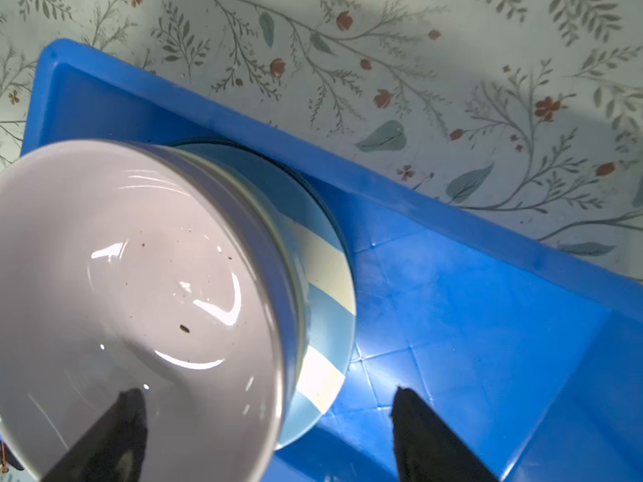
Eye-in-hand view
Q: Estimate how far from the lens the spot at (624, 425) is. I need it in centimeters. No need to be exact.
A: The z-distance from the camera to the spot at (624, 425) is 21 centimeters.
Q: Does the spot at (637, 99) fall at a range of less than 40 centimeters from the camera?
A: Yes.
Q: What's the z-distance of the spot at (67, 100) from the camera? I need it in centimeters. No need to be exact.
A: The spot at (67, 100) appears at a camera distance of 17 centimeters.
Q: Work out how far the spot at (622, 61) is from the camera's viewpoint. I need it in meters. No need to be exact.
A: The distance from the camera to the spot at (622, 61) is 0.22 meters.
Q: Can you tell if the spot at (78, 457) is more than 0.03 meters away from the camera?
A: Yes.
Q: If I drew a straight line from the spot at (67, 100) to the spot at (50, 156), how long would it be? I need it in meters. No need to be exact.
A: Going straight from the spot at (67, 100) to the spot at (50, 156) covers 0.08 meters.
